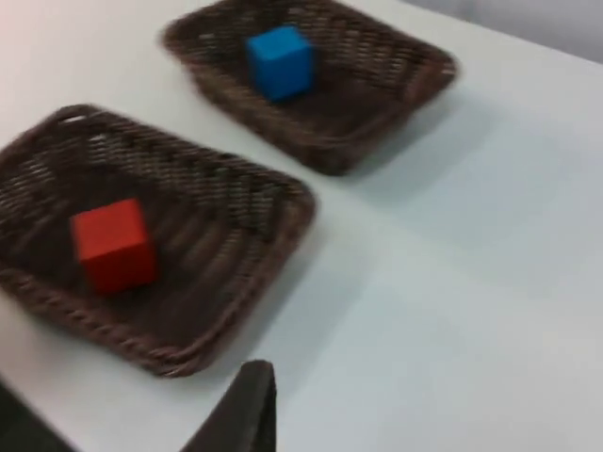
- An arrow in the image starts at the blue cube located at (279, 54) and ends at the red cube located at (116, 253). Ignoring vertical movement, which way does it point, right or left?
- Left
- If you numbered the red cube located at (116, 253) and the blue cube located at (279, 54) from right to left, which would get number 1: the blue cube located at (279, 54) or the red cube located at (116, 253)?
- The blue cube
